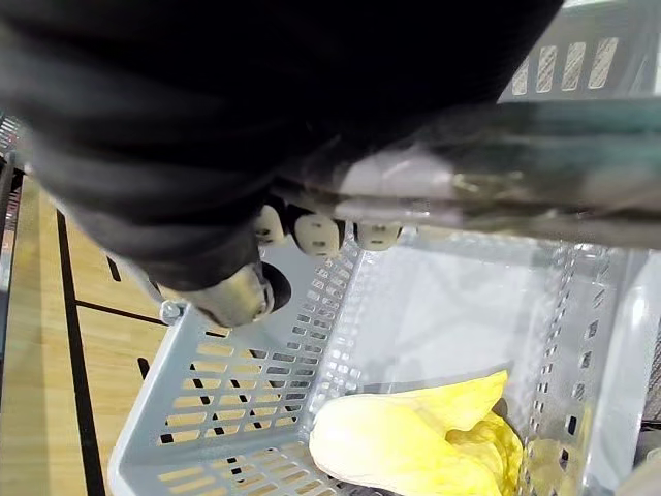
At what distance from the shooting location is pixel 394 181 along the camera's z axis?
5.8 centimetres

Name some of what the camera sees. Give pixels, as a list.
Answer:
- pale yellow vegetable (412, 443)

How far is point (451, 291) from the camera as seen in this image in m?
0.340

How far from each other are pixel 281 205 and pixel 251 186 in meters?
0.031

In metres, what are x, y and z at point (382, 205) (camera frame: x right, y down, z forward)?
(0.012, -0.011, 0.061)

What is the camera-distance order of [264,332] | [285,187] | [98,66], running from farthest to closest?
[264,332] → [285,187] → [98,66]

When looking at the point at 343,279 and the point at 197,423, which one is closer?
the point at 197,423

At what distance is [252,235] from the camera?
0.080 m

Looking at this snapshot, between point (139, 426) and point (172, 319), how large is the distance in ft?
0.244

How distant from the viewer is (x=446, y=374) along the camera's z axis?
0.313 metres

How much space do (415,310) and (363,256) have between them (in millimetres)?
96

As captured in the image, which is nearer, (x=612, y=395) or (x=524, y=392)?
(x=612, y=395)

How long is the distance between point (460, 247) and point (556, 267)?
0.293ft

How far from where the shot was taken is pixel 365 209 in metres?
0.063

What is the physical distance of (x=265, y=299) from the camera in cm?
10.9

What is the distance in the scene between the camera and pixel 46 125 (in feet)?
0.153

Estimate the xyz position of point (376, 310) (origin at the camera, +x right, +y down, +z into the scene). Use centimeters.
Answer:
(6.5, 6.0, 37.4)

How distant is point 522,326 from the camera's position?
0.297m
